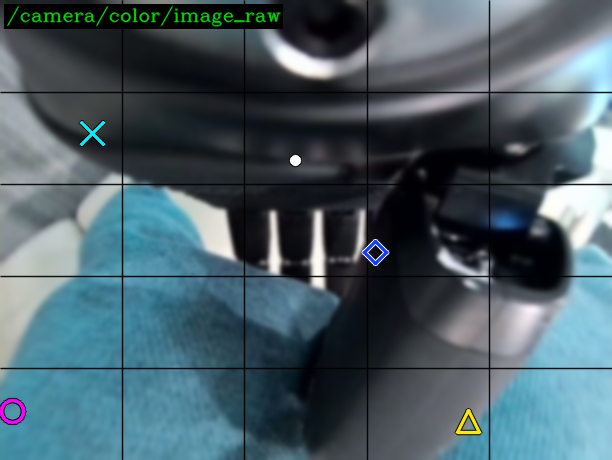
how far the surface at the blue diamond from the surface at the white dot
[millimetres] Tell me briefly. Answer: About 28 millimetres apart.
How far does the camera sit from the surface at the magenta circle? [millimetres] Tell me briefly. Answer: Depth: 79 millimetres.
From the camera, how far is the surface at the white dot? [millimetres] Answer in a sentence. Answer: The depth is 61 millimetres.
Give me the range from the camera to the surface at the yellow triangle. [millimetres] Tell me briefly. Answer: Somewhere near 68 millimetres.
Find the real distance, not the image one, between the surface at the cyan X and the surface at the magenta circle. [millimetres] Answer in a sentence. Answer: It's about 84 millimetres.
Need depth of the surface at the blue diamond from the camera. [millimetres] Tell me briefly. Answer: About 70 millimetres from the camera.
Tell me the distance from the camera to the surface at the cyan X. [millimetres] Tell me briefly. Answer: Estimated at 55 millimetres.
